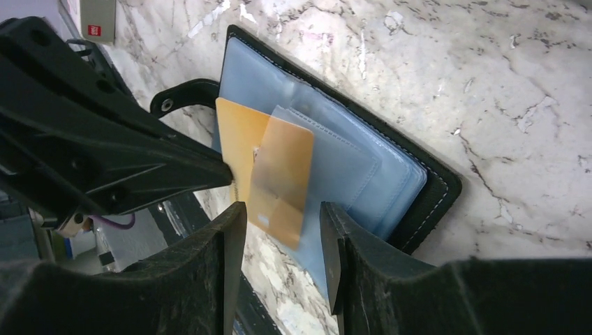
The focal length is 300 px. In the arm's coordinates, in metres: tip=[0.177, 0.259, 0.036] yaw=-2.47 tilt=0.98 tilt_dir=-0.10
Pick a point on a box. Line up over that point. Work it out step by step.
Box: at (97, 15)
Going straight down, the gripper lands at: (299, 201)
Error right in the picture ~ -0.313 m
Error up in the picture ~ 0.136 m
Picture right, in the arm's axes = (cos(yaw), sin(yaw)) = (cos(-2.47), sin(-2.47)) = (-0.783, -0.622)
Picture up, in the arm's axes = (-sin(yaw), cos(yaw)) = (0.622, -0.783)
Move = error right * picture right + error up * picture up = -0.313 * (-0.783, -0.622) + 0.136 * (0.622, -0.783) = (0.330, 0.088) m
New position = tip + move = (0.177, 0.259) + (0.330, 0.088) = (0.507, 0.347) m
Length of the move = sqrt(0.330**2 + 0.088**2) = 0.342 m
Lined up before moving (within 0.02 m)? 0.342 >= 0.02, so no
